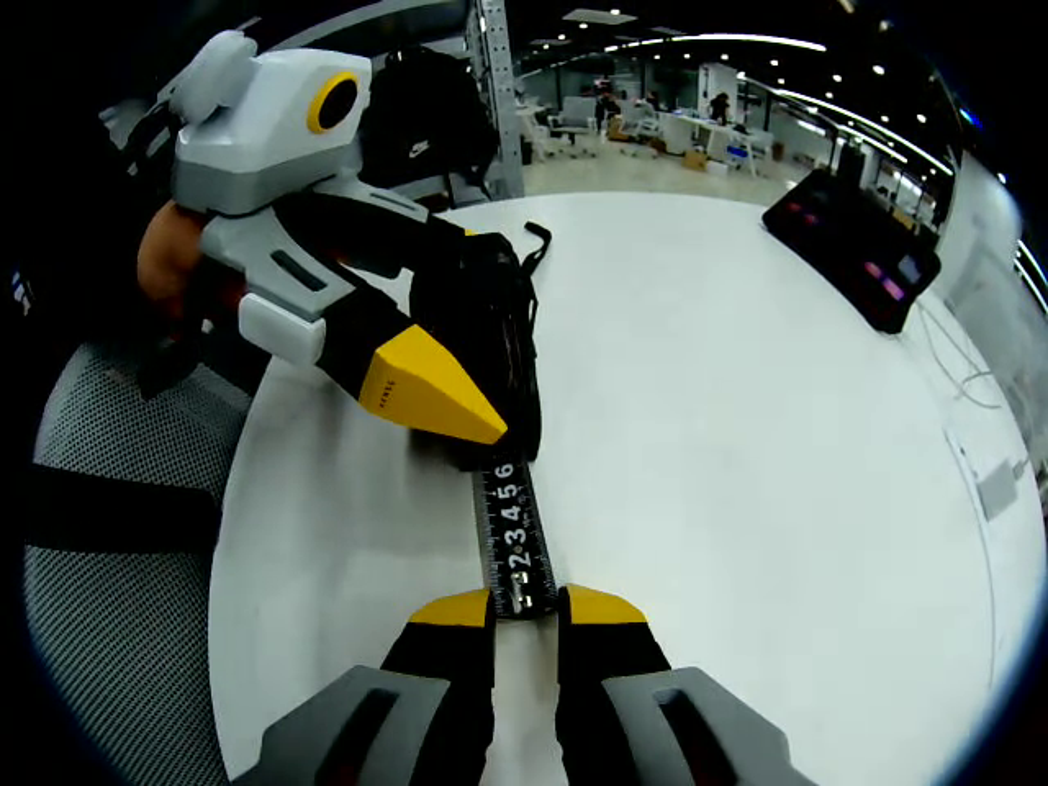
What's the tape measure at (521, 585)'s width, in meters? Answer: 0.023 meters
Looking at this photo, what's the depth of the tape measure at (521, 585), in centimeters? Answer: 10.7 centimeters
